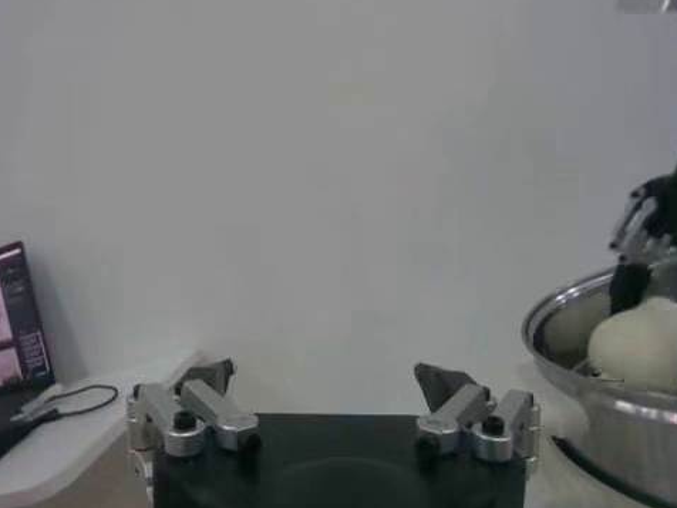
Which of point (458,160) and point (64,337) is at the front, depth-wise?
Point (458,160).
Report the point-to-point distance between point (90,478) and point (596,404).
84.4 cm.
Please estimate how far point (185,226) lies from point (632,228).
59.4 cm.
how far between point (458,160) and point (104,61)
56.6 cm.
